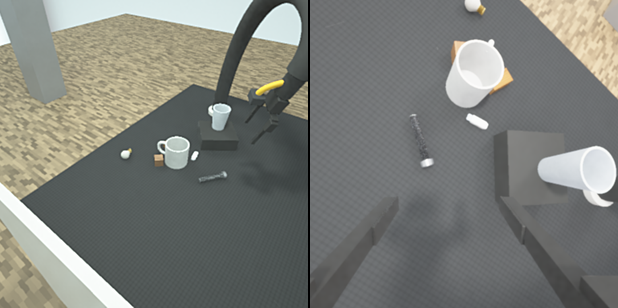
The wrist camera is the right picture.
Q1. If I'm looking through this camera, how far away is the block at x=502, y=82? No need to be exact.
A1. About 356 mm

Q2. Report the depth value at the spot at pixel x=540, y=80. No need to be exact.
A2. About 417 mm

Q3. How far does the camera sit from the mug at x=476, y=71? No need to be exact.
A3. About 345 mm

